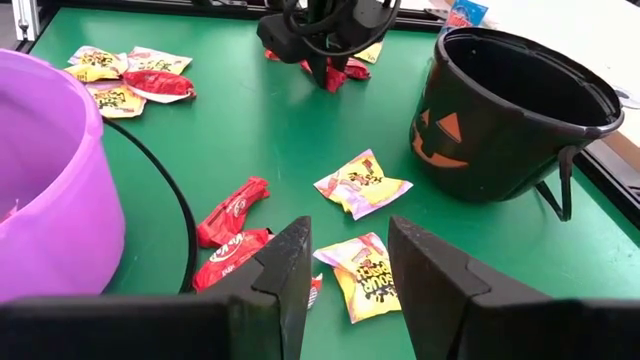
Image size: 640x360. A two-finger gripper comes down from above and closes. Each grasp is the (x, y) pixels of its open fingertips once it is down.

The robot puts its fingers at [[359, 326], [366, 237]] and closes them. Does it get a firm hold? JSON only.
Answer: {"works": false, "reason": "slips"}

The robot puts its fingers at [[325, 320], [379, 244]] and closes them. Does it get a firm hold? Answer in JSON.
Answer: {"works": false, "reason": "slips"}

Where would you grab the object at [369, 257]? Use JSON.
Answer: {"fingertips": [[312, 249], [401, 310]]}

